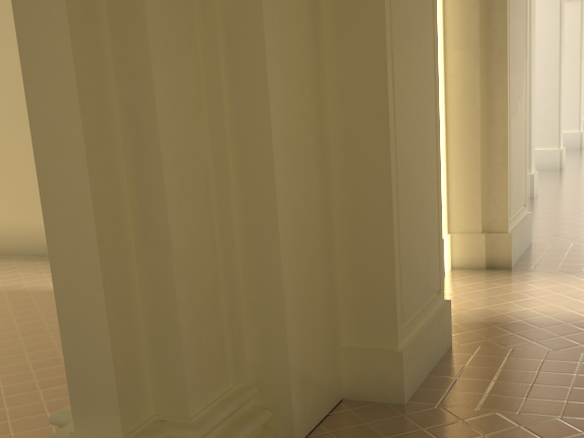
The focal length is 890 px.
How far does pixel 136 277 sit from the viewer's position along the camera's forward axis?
5291 millimetres

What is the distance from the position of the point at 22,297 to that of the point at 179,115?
21.2 feet

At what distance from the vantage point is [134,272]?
5275mm

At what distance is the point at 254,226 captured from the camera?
5.80m

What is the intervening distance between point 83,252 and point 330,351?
228 centimetres

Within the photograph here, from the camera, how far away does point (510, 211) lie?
10.8 meters

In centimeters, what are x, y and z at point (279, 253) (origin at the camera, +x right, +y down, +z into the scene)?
(-8, 23, 576)

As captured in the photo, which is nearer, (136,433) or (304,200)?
(136,433)

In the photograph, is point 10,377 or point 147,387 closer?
point 147,387

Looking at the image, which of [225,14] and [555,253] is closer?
[225,14]

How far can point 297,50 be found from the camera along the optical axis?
19.6ft

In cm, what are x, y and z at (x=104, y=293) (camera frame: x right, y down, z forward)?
(-106, 42, 500)

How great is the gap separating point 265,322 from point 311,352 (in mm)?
534

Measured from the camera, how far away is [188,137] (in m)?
5.36

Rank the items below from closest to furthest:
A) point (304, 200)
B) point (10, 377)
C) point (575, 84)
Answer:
1. point (304, 200)
2. point (10, 377)
3. point (575, 84)

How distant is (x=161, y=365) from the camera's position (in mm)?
5360

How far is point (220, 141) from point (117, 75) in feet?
2.71

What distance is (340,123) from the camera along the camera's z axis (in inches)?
256

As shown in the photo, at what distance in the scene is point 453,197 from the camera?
1077cm

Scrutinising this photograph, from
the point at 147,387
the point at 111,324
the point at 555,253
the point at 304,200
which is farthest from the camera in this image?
the point at 555,253

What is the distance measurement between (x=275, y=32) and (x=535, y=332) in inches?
161

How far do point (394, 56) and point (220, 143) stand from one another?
1.57 m

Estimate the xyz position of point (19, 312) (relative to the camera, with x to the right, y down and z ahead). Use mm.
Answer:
(-3138, 1085, 10207)
